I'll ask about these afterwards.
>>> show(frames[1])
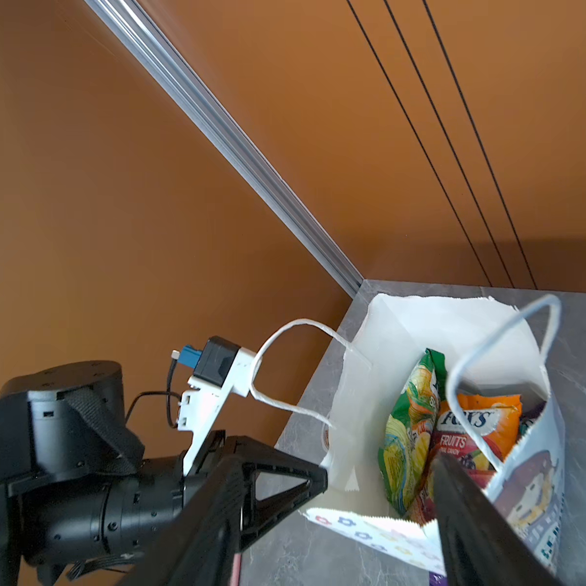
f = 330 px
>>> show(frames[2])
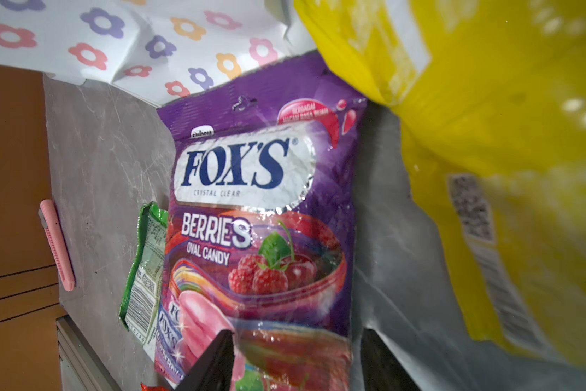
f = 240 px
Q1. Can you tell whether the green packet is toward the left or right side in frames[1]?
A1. right

